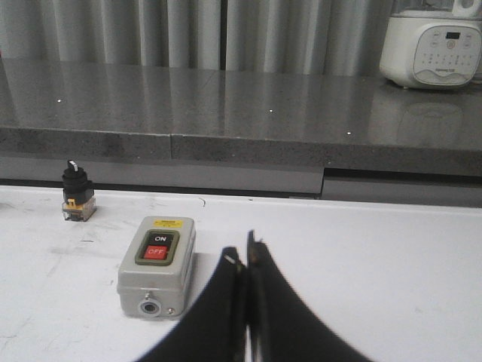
### Is the box more than 10 centimetres in width?
no

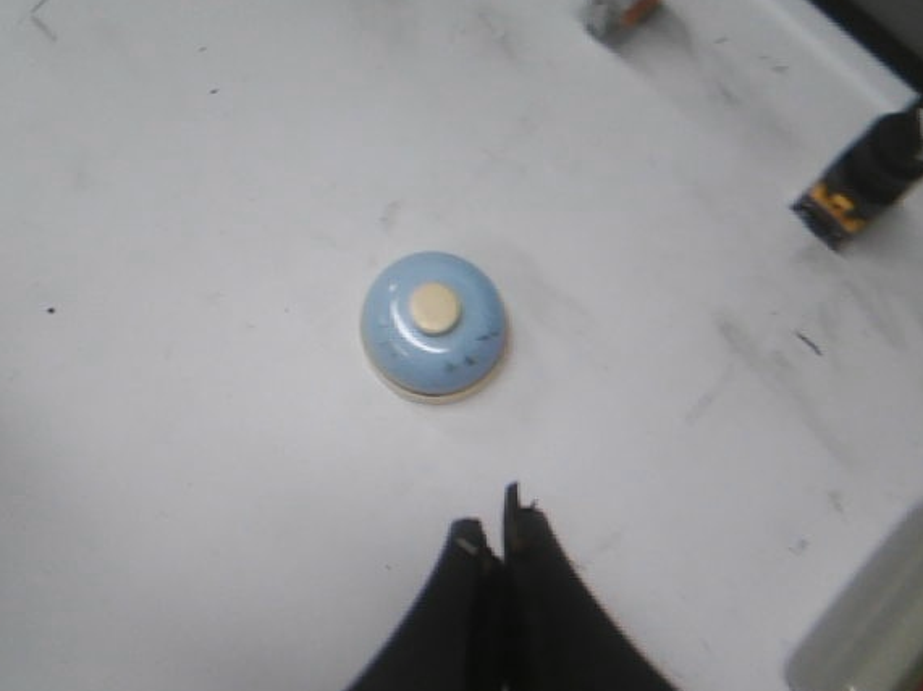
### Is the bell more than 3 centimetres in width?
yes

